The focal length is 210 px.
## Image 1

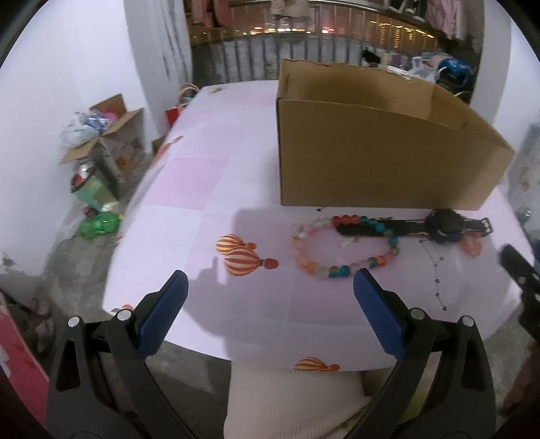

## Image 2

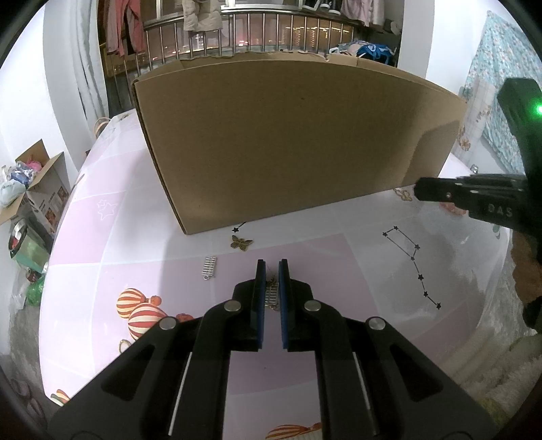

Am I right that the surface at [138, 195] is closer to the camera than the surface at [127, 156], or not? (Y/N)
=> Y
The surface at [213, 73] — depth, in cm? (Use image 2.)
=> 7.4 centimetres
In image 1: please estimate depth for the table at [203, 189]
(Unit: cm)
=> 25.0 centimetres
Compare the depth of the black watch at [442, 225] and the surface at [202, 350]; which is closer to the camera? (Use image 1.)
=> the surface at [202, 350]
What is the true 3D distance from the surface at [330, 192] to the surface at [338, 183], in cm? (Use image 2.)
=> 1.0 centimetres
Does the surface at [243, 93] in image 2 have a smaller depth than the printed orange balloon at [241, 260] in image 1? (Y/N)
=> Y
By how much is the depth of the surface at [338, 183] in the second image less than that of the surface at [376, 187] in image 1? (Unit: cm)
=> 3.5 centimetres
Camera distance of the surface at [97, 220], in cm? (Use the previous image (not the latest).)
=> 76.9 centimetres
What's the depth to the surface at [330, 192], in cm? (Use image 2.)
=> 16.0 centimetres
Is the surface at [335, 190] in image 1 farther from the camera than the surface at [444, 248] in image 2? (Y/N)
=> Y
